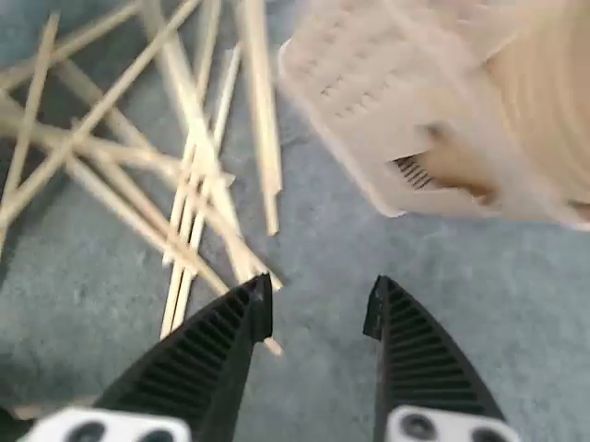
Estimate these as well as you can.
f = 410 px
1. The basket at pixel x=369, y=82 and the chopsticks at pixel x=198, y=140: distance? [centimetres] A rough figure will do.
Looks like 13 centimetres.
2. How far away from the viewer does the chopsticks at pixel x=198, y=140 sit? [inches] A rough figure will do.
11 inches from the camera.
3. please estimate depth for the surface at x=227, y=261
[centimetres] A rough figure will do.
Maybe 28 centimetres.
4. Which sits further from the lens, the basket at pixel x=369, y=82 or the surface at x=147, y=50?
Probably the surface at x=147, y=50.
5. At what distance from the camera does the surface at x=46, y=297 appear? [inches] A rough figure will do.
I'd say 10 inches.
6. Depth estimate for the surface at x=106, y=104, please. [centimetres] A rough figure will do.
It's about 26 centimetres away.
